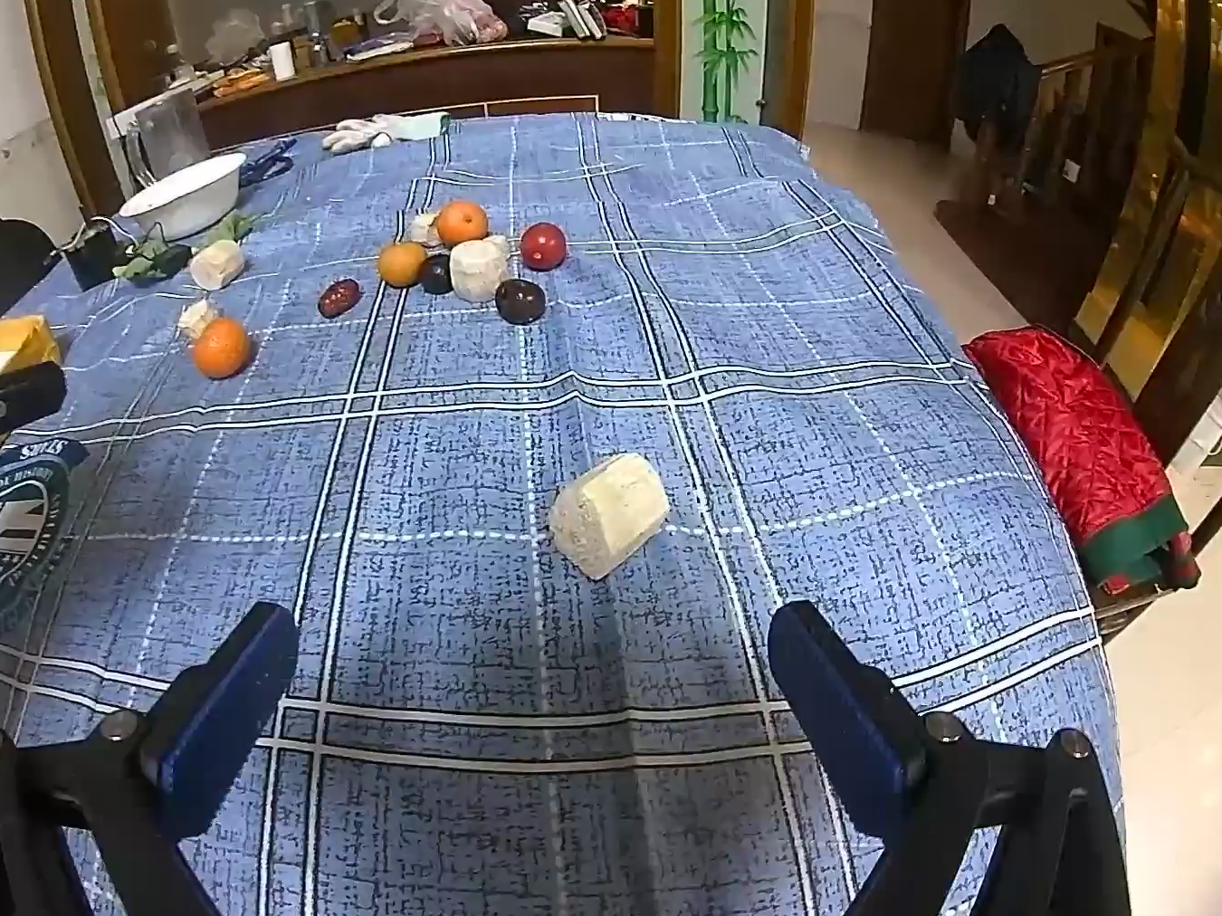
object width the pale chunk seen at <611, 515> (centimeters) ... 4.3
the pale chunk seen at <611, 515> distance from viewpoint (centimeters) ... 17.7
